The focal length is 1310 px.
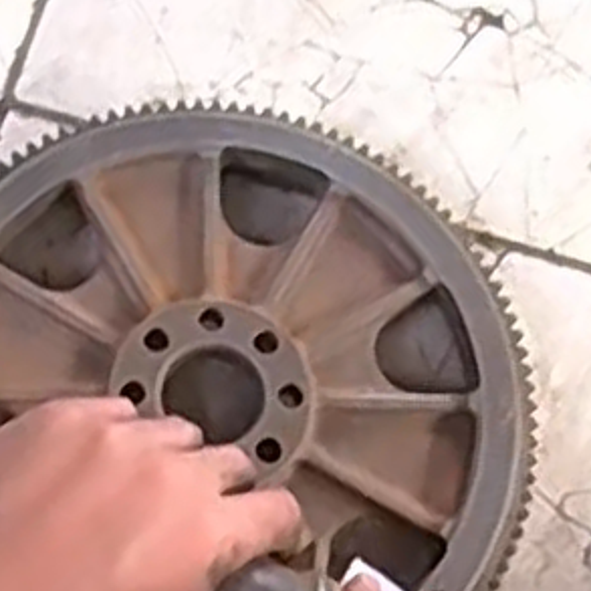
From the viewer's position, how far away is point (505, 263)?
0.730 meters

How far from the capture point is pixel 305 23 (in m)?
0.763

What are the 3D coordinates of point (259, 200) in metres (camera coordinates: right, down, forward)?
(-0.020, -0.052, 0.719)

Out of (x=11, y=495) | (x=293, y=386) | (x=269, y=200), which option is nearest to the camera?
(x=11, y=495)

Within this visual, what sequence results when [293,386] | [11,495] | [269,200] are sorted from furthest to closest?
1. [269,200]
2. [293,386]
3. [11,495]

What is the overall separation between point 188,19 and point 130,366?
0.231 m

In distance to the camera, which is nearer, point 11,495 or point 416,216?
point 11,495

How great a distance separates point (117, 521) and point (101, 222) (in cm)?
30.8

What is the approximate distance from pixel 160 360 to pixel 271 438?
66 mm

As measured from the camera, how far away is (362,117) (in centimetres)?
74.9

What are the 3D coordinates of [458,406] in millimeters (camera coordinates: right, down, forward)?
(81, 55, 654)

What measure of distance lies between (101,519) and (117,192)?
12.47 inches

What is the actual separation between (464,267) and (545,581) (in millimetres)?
166

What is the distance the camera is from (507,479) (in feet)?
2.110

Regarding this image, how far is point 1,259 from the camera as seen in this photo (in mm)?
654

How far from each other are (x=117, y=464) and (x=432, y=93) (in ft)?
1.406

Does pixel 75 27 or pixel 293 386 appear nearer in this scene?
pixel 293 386

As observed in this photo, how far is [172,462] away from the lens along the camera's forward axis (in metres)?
0.400

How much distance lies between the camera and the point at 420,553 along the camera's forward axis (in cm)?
63.4

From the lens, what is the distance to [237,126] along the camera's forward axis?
0.685 m

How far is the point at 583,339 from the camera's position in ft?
2.375

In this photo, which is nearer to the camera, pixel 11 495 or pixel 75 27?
pixel 11 495

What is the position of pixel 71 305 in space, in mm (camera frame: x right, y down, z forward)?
(-112, 5, 646)
